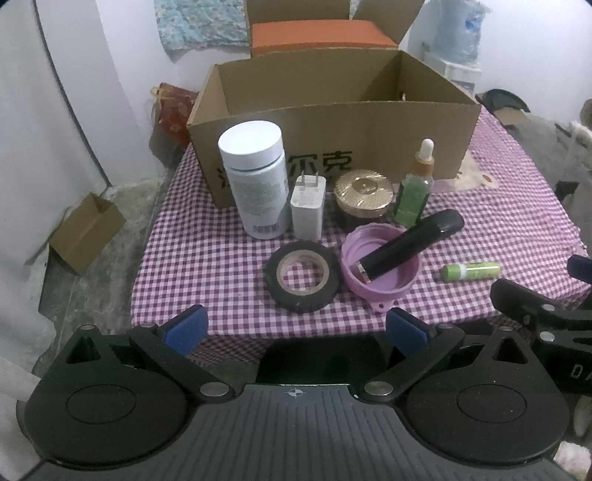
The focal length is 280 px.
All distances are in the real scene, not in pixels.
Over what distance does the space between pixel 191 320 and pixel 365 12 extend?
1163mm

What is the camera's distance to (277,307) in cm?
23.5

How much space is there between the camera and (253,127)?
21.5 cm

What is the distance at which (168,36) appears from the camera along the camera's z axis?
1.014 meters

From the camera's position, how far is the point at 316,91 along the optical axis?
409 mm

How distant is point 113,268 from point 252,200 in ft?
2.908

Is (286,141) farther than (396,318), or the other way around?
(286,141)

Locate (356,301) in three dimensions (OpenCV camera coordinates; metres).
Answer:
(0.051, 0.049, 0.232)

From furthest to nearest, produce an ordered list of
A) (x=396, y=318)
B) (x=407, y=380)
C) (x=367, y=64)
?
(x=367, y=64), (x=396, y=318), (x=407, y=380)

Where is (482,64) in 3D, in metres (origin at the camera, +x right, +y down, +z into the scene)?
(1.230, -1.192, 1.242)

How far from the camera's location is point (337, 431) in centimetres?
4.6

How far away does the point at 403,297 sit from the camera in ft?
0.766

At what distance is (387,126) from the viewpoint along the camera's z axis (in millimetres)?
249

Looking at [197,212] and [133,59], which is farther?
[133,59]

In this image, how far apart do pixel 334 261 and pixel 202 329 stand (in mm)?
143

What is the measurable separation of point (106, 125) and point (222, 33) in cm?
75.8

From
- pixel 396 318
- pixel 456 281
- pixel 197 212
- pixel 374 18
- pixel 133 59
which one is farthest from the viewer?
pixel 133 59

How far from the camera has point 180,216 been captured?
31.0cm

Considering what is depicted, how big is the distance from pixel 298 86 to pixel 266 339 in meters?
0.380

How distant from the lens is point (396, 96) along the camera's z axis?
42.1 cm

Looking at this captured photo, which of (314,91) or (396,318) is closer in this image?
(396,318)

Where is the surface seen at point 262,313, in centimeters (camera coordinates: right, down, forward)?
(-3.0, 6.0, 23.2)

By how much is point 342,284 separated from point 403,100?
35.0 cm
